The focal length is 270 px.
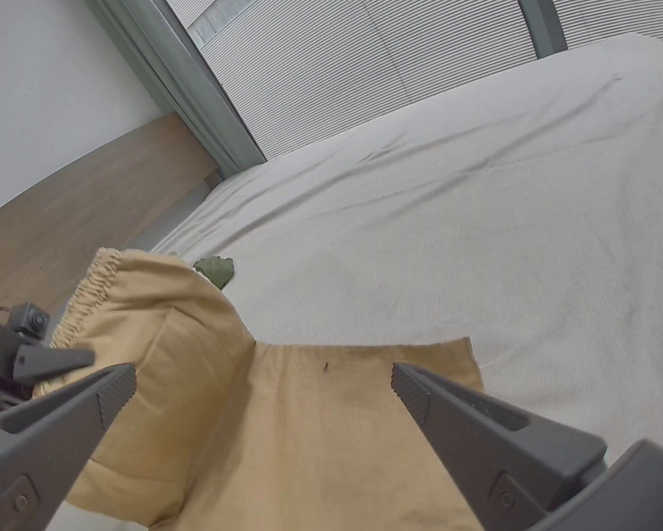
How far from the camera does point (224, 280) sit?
0.496 meters

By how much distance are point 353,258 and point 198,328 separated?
0.244 m

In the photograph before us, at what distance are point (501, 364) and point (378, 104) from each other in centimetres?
112.8

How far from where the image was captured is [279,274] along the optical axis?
446 mm

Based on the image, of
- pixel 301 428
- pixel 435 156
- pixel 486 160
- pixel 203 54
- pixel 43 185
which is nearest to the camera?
pixel 301 428

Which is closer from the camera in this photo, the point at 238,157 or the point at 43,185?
the point at 43,185

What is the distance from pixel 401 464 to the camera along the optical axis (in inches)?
7.21

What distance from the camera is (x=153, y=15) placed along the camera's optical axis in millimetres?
761

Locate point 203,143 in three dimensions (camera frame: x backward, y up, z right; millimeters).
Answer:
(-1231, 627, -642)

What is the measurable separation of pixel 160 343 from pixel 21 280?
91.5 centimetres

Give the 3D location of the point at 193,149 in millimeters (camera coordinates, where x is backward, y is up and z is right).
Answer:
(-1208, 590, -691)

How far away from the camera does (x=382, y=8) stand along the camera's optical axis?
2.615 feet

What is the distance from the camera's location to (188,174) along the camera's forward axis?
45.92 inches

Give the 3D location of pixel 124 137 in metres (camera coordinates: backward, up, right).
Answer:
(-0.890, 0.549, -0.878)

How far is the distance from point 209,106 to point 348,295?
121.7 cm

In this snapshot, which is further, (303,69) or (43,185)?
(303,69)

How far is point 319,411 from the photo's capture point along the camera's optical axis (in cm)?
24.1

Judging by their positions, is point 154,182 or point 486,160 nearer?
point 486,160

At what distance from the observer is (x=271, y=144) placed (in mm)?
1286

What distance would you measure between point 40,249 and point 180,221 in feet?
2.129

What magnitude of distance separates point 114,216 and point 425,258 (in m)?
1.078

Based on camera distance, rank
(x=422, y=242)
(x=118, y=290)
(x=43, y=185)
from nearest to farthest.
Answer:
(x=118, y=290), (x=422, y=242), (x=43, y=185)

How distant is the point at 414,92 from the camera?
99.5cm
